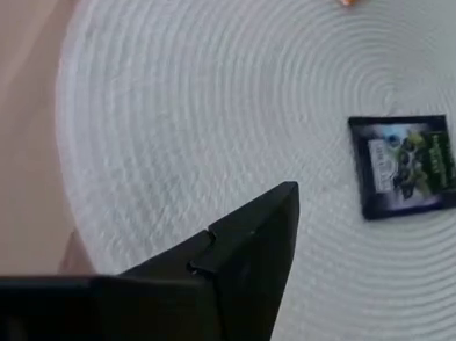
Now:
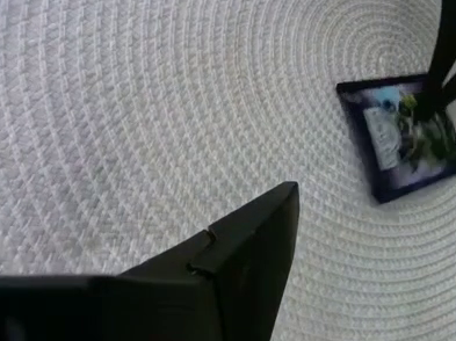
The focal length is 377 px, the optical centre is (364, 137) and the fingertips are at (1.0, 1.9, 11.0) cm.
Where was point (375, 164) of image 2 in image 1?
[372, 187]
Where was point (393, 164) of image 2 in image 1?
[388, 189]
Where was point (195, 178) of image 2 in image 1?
[234, 194]
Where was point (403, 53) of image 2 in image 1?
[406, 93]
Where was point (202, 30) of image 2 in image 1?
[242, 77]
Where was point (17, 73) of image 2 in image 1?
[111, 115]
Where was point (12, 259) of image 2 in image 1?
[104, 249]
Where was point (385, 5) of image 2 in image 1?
[392, 53]
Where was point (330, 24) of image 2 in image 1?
[343, 70]
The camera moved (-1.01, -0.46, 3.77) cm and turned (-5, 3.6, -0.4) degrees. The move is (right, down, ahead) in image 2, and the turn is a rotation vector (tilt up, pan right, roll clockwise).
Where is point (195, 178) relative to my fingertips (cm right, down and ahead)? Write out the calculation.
Same point in image 1: (234, 194)
Lens distortion: small
With the camera's turn undone = (234, 194) rotated by (5, -3.6, 0.4) degrees = (208, 161)
Parallax in y = 161 − 178 = -17 px
Pixels from centre = 161 − 137 = 24 px
Depth = (focal length × move down − pixels from centre × move ahead) ÷ parallax = (377 × (-0.46) − 24 × 3.77) ÷ (-17) = (-173.42 − 90.48) ÷ (-17) = -263.9 ÷ (-17) = 15.5 cm
Right of the camera = (x − centre x) × depth ÷ focal length = (195 − 364) × 15.5 ÷ 377 = -6.9 cm
Down from the camera = (y − centre y) × depth ÷ focal length = (178 − 137) × 15.5 ÷ 377 = 1.7 cm
Offset = (right, down, depth) − fingertips = (-6.9, 1.7, 15.5) − (1.0, 1.9, 11.0) = (-7.9, -0.2, 4.5) cm
Between the fingers? no
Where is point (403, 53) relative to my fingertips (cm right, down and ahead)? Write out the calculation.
Same point in image 1: (406, 93)
Lens distortion: small
With the camera's turn undone = (406, 93) rotated by (5, -3.6, 0.4) degrees = (383, 60)
Parallax in x = 383 − 403 = -20 px
Pixels from centre = 383 − 364 = 19 px
Depth = (focal length × move right − pixels from centre × move ahead) ÷ parallax = (377 × (-1.01) − 19 × 3.77) ÷ (-20) = (-380.77 − 71.63) ÷ (-20) = -452.4 ÷ (-20) = 22.6 cm
Right of the camera = (x − centre x) × depth ÷ focal length = (403 − 364) × 22.6 ÷ 377 = 2.3 cm
Down from the camera = (y − centre y) × depth ÷ focal length = (53 − 137) × 22.6 ÷ 377 = -5.0 cm
Offset = (right, down, depth) − fingertips = (2.3, -5.0, 22.6) − (1.0, 1.9, 11.0) = (1.3, -6.9, 11.6) cm
Between the fingers? no
